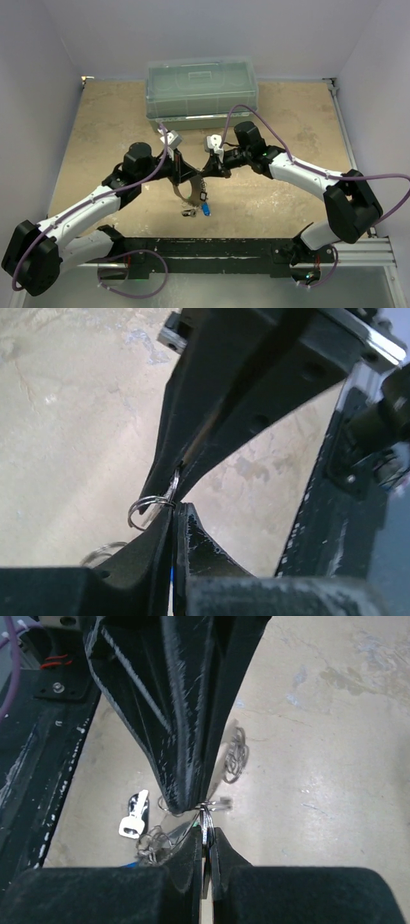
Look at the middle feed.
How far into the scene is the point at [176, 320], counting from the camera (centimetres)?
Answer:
17.0 centimetres
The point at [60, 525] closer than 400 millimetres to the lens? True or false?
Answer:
true
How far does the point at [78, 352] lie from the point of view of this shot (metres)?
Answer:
0.344 metres
